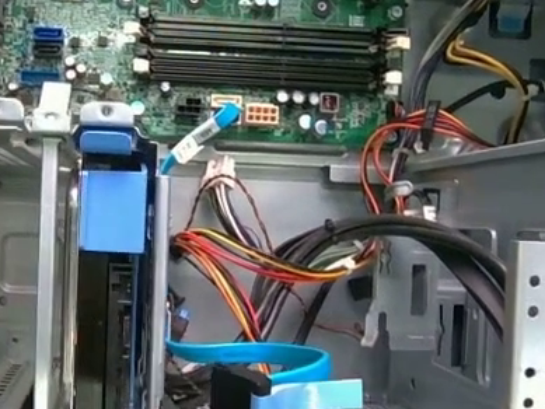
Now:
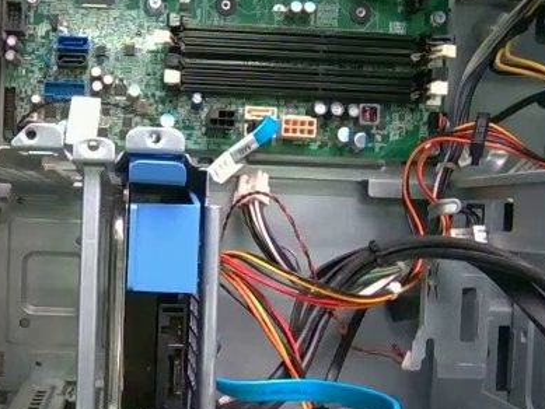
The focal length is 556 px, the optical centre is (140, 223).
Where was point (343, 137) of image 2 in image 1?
[305, 125]
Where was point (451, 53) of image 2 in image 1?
[406, 45]
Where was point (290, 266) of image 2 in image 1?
[251, 243]
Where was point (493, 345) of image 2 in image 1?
[448, 323]
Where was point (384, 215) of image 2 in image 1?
[345, 198]
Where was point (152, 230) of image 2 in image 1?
[101, 195]
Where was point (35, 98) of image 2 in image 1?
[12, 86]
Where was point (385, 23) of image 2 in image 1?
[345, 16]
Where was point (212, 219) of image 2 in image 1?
[162, 188]
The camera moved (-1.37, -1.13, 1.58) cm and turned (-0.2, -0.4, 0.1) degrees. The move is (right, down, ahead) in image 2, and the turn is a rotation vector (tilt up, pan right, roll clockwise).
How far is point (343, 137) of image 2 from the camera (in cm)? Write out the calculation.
Same point in image 1: (305, 125)
Lens distortion: small
With the camera's turn undone = (305, 125) rotated by (0.2, 0.4, -0.1) degrees = (309, 122)
Disparity in x = 309 − 343 = -34 px
Pixels from centre = 309 − 140 = 169 px
Depth = (focal length × move right − pixels from centre × move ahead) ÷ disparity = (556 × (-1.37) − 169 × 1.58) ÷ (-34) = (-761.72 − 267.02) ÷ (-34) = -1028.74 ÷ (-34) = 30.3 cm
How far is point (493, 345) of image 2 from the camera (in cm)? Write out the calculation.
Same point in image 1: (448, 323)
Lens distortion: too large to triangulate
Depth by eye ≈ 31.2 cm
